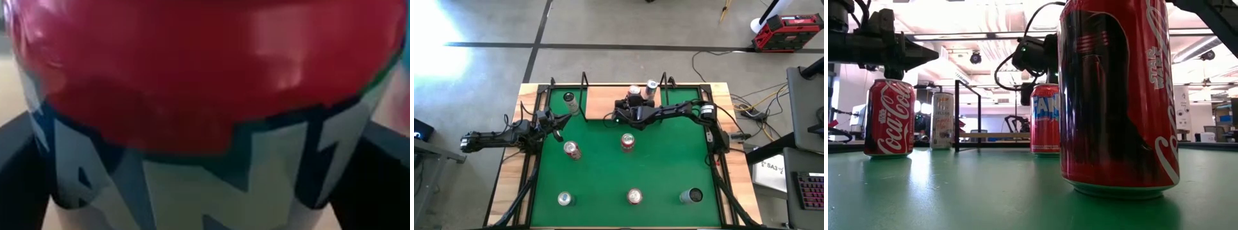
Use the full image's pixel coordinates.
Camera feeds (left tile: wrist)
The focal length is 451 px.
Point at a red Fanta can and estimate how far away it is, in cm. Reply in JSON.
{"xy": [214, 25], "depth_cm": 5.7}
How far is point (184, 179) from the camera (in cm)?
6.5
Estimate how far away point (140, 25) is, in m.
0.058
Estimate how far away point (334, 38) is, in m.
0.059
